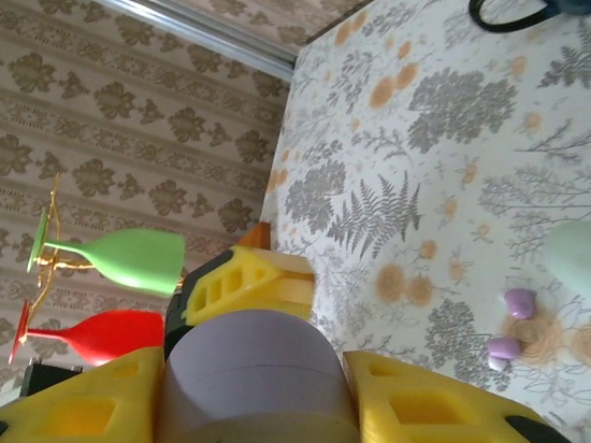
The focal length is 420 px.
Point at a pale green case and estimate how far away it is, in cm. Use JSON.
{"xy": [575, 255], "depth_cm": 25.4}
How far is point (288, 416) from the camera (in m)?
0.067
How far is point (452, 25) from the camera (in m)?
0.436
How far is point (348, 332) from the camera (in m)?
0.469
